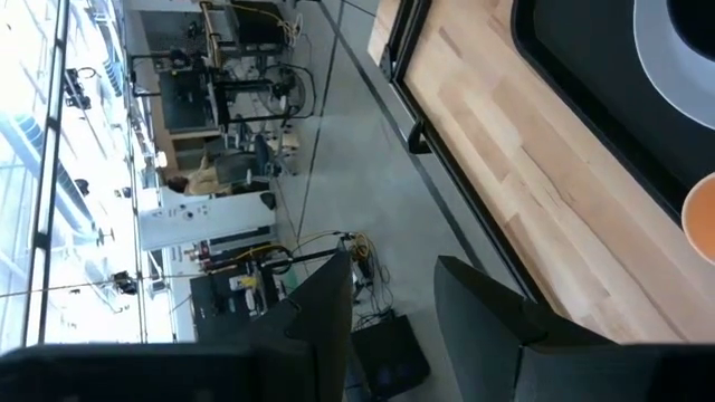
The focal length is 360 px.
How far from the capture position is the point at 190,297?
3007 millimetres

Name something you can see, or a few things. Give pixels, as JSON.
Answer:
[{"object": "cup", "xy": [701, 223]}]

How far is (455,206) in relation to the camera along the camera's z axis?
6.908 feet

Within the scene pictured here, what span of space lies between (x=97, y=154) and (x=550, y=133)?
454.1 cm

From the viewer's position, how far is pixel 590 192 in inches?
17.84

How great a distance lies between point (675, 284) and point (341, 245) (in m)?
3.193

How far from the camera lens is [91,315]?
3.676 m

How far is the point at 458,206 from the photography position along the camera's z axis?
81.66 inches

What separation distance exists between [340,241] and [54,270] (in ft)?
7.779

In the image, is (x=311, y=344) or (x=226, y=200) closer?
(x=311, y=344)

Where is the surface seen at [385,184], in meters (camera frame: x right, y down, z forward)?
(0.197, -0.152, 2.822)

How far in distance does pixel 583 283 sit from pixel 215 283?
306.1 cm

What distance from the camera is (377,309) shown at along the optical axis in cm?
331.7

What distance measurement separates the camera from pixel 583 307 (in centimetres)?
48.9

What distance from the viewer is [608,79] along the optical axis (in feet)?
1.348

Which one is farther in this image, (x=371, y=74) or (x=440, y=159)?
(x=371, y=74)

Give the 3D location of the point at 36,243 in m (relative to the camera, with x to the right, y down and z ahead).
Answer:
(-2.231, 0.273, 2.461)

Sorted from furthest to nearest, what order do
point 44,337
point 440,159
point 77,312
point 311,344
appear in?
point 77,312
point 44,337
point 440,159
point 311,344
